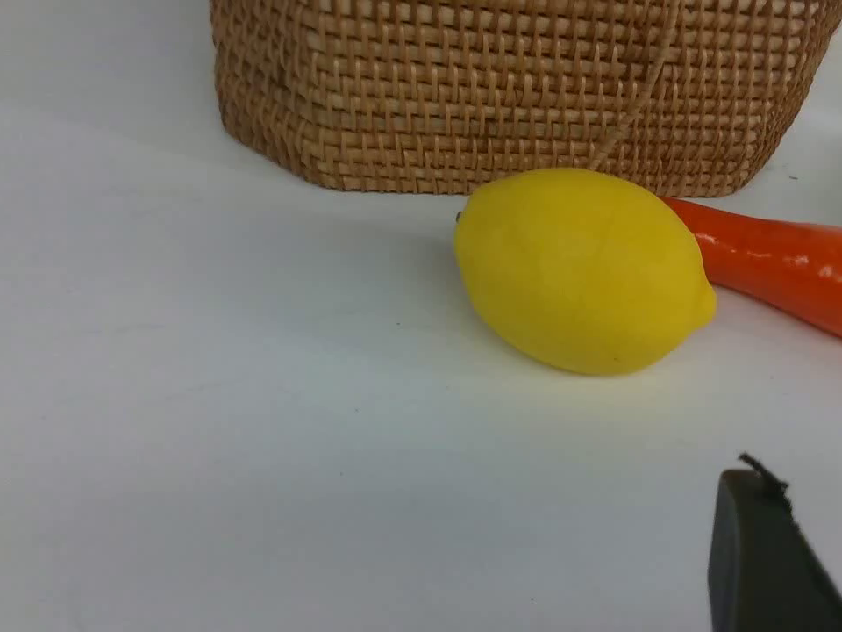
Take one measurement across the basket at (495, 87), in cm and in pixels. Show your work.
True size ≈ 24.7 cm
Opposite edges: (217, 100), (804, 100)
Apparent size = 804 − 217 = 587 px
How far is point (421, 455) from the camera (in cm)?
24.1
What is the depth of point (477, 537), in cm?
22.6
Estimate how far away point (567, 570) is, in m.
0.225
